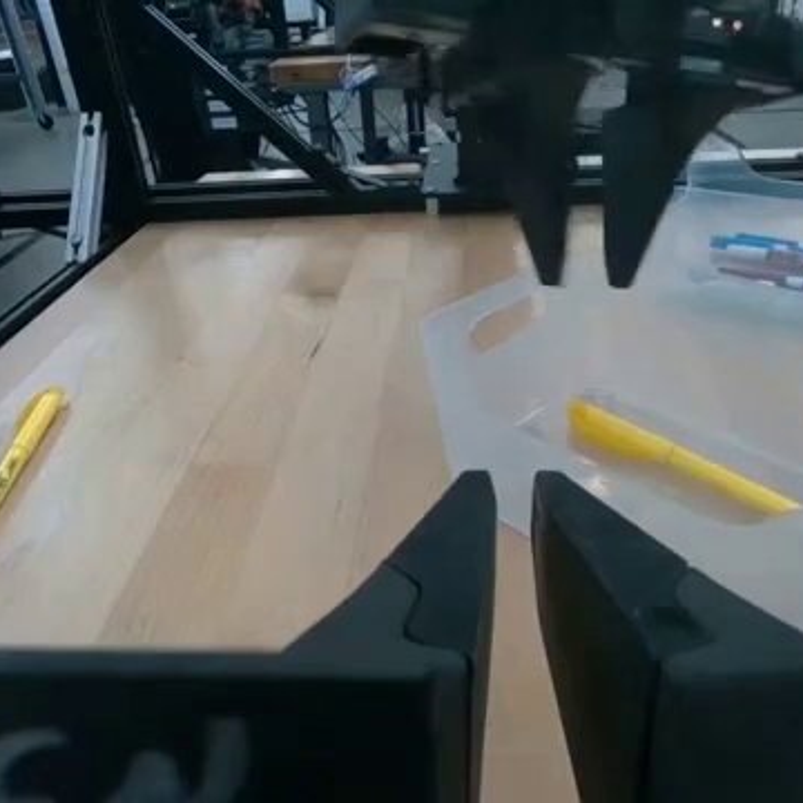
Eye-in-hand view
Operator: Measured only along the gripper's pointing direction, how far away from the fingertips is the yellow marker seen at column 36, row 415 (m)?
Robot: 0.279 m.
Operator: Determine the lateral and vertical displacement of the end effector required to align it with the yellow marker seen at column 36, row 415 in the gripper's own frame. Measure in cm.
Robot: Left 24.0 cm, down 9.5 cm.
